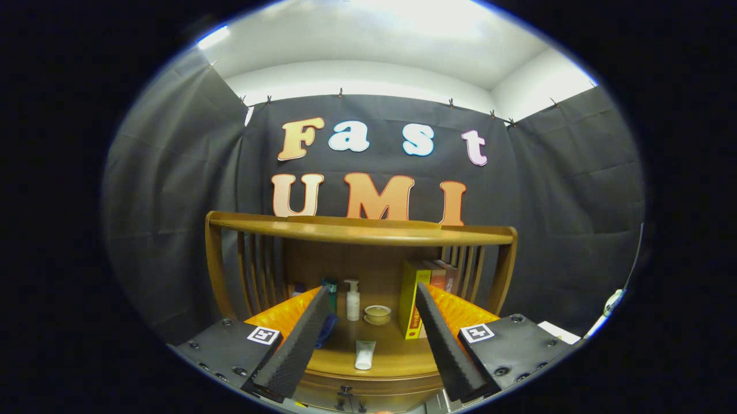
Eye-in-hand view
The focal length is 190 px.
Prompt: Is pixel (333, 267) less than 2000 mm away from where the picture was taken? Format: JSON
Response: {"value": true}

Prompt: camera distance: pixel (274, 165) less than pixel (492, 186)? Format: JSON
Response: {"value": true}

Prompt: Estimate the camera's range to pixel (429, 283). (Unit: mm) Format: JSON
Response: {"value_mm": 446}

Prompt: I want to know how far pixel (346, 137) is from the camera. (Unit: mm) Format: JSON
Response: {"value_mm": 1046}

